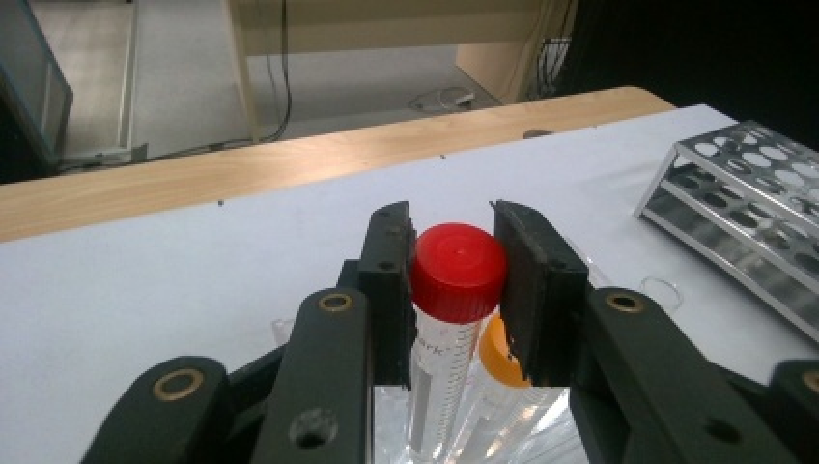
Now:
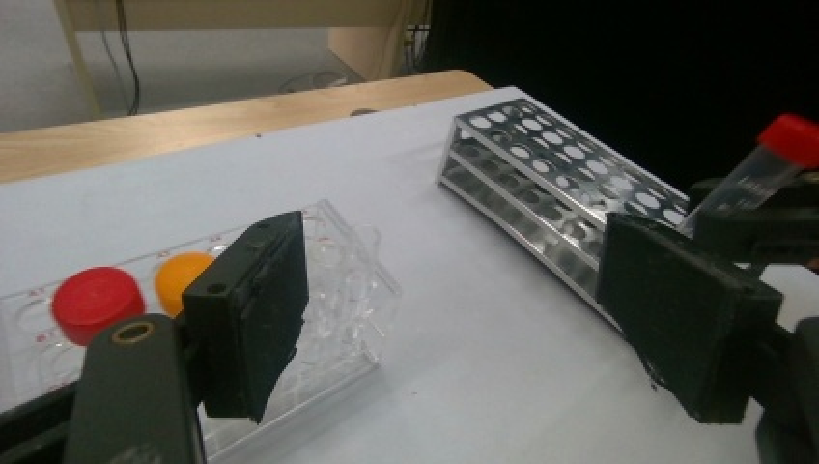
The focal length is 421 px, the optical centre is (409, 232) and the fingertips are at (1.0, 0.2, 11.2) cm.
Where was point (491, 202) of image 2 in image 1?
[715, 242]
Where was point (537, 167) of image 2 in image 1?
[793, 204]
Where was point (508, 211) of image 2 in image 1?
[739, 254]
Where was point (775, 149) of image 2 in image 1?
out of view
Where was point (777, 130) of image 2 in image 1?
out of view
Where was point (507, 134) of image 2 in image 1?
[744, 163]
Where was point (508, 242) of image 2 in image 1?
[735, 290]
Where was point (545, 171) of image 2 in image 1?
[803, 209]
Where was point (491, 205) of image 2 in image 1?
[715, 246]
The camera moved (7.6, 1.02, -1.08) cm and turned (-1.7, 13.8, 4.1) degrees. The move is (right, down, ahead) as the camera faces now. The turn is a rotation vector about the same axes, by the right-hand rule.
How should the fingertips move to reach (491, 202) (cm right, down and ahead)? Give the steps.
Same point in image 1: (715, 242)
Lens distortion: small
Corrected for the turn = (715, 242) rotated by (1.7, -13.8, -4.1) degrees = (581, 213)
Disparity in x = 581 - 491 = 90 px
Pixels from centre = 581 - 409 = 172 px
Depth = (focal length * move right - pixels from centre * move ahead) / disparity = (421 * 7.6 - 172 * (-1.08)) / 90 = (3199.6 - (-185.76)) / 90 = 3385.36 / 90 = 37.6 cm
Right of the camera = (x - centre x) * depth / focal length = (491 - 409) * 37.6 / 421 = 7.3 cm
Down from the camera = (y - centre y) * depth / focal length = (202 - 232) * 37.6 / 421 = -2.7 cm
Offset = (right, down, depth) - fingertips = (7.3, -2.7, 37.6) - (1.0, 0.2, 11.2) = (6.3, -2.9, 26.4) cm
Between the fingers? no
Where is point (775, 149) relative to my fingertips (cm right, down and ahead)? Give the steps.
Same point in image 1: out of view, so can't triangulate
Depth by eye: about 15.1 cm
Right of the camera: about 13.3 cm
Down from the camera: about -3.0 cm
Offset = (right, down, depth) - fingertips = (13.3, -3.0, 15.1) - (1.0, 0.2, 11.2) = (12.3, -3.2, 3.9) cm
Between the fingers? no
